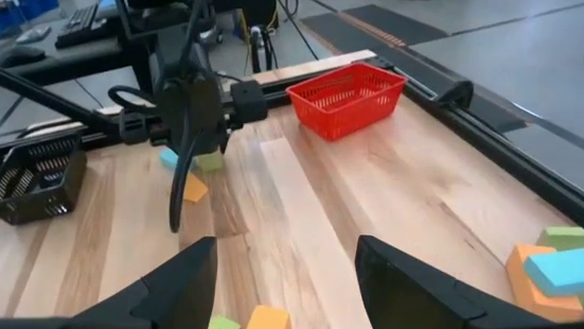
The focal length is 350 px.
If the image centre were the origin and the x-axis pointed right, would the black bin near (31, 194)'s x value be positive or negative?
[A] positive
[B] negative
B
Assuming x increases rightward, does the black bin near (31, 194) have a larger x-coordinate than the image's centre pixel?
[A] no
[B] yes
A
